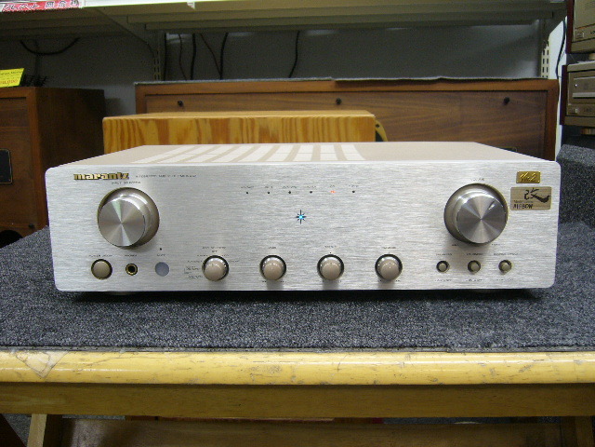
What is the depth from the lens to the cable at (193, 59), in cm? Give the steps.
Edges: (195, 34), (191, 80)
Actual size parallel to the image plane ≈ 14.2 cm
Apparent size = √((195 − 191)² + (80 − 34)²) = 46 px
Focal length ≈ 600 px
Distance from the camera = focal length × actual size / apparent size = 600 × 14.2 / 46 = 185.2 cm
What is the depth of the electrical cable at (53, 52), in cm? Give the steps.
Edges: (19, 43), (80, 40)
Actual size parallel to the image plane ≈ 18.8 cm
Apparent size = √((80 − 19)² + (43 − 40)²) = 61 px
Distance from the camera = focal length × actual size / apparent size = 600 × 18.8 / 61 = 184.9 cm
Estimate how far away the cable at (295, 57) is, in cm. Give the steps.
Edges: (299, 31), (291, 77)
Actual size parallel to the image plane ≈ 14.1 cm
Apparent size = √((299 − 291)² + (77 − 31)²) = 47 px
Distance from the camera = focal length × actual size / apparent size = 600 × 14.1 / 47 = 180.0 cm
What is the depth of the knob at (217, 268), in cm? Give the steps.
Edges: (202, 268), (228, 268)
Actual size parallel to the image plane ≈ 2.3 cm
Apparent size = 228 − 202 = 26 px
Distance from the camera = focal length × actual size / apparent size = 600 × 2.3 / 26 = 53.1 cm
